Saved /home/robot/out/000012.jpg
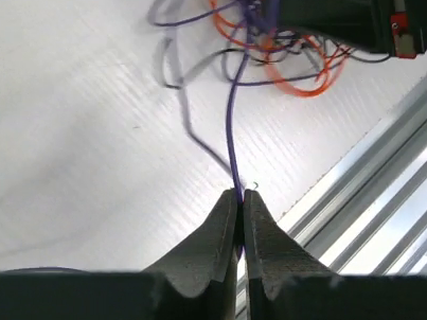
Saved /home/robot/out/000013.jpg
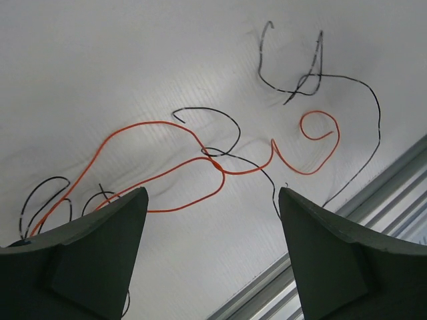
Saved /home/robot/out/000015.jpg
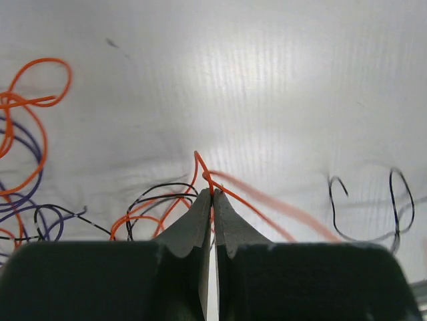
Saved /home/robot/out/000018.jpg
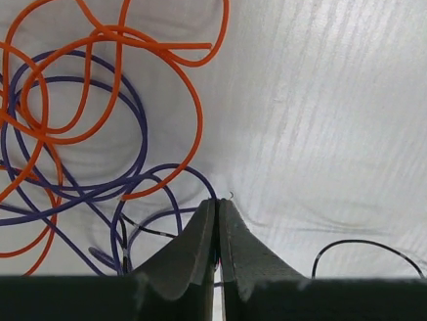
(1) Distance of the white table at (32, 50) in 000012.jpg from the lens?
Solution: roughly 21.8 centimetres
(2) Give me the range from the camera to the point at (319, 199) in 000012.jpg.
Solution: roughly 27.3 centimetres
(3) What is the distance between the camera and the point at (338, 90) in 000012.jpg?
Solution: roughly 26.9 centimetres
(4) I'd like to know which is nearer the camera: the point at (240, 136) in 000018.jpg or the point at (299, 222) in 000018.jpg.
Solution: the point at (240, 136) in 000018.jpg
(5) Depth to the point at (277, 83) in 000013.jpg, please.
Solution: roughly 27.0 centimetres
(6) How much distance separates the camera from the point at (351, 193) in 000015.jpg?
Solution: roughly 21.9 centimetres
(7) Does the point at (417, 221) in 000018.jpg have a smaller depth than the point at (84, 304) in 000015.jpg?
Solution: no
